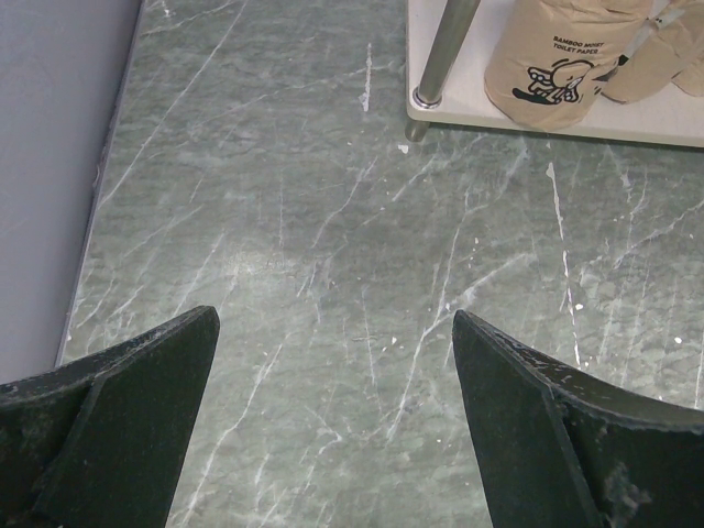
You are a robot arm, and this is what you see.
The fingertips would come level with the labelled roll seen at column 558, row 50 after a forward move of 28.9 centimeters.
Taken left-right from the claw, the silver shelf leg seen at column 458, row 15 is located 8.1 centimeters right.
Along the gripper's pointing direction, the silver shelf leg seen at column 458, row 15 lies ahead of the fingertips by 29.6 centimeters.
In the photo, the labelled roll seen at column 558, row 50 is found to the right of the gripper.
